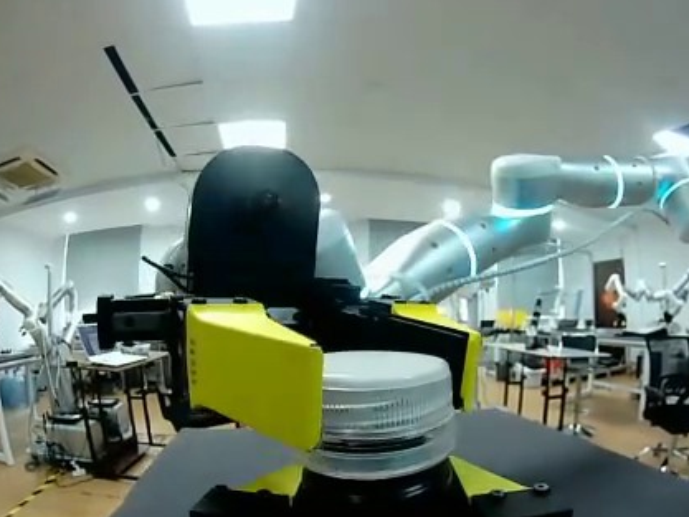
> How far does the camera sit from point (104, 238) (m)? Answer in a sentence.
Looking through the camera, point (104, 238) is about 4.16 metres away.
> How far does the camera sit from point (551, 304) (m)? Answer in a sentence.
Looking through the camera, point (551, 304) is about 4.64 metres away.
> How far does the camera sit from point (347, 53) (m)? Answer in a sentence.
Looking through the camera, point (347, 53) is about 1.83 metres away.
> How far does the camera sit from point (299, 65) (m)? Answer in a sentence.
Looking through the camera, point (299, 65) is about 1.92 metres away.
> How far does the camera sit from point (108, 474) (m)? Answer in a sentence.
Looking through the camera, point (108, 474) is about 1.57 metres away.
> How far does the camera sit from point (361, 73) (m)? Answer in a sentence.
Looking through the camera, point (361, 73) is about 2.02 metres away.
> What is the depth value of point (273, 189) (m)? Answer in a sentence.
Point (273, 189) is at a depth of 0.18 metres.
